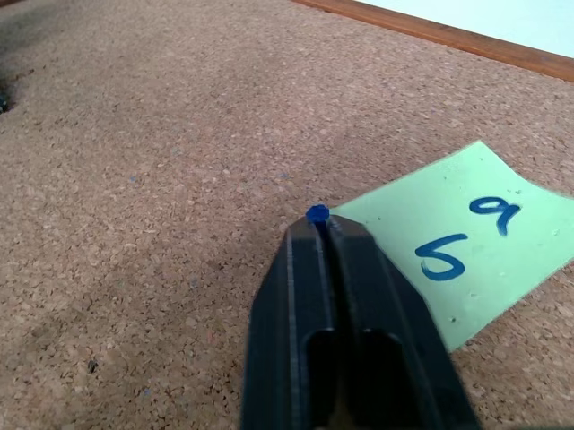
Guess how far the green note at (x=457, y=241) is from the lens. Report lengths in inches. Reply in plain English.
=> The green note at (x=457, y=241) appears at a camera distance of 4.1 in.
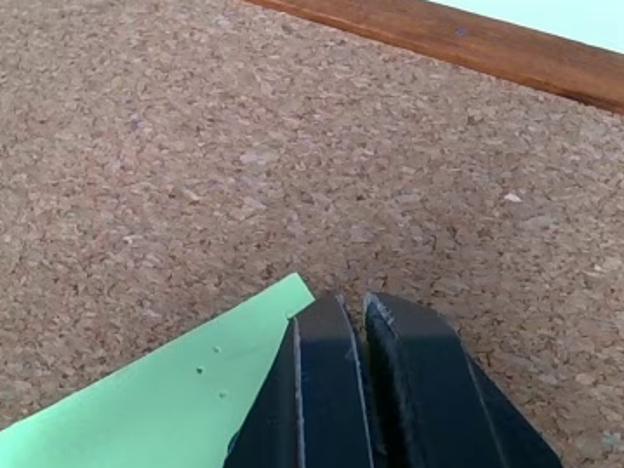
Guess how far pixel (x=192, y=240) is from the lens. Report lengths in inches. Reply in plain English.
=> Pixel (x=192, y=240) appears at a camera distance of 5.2 in.
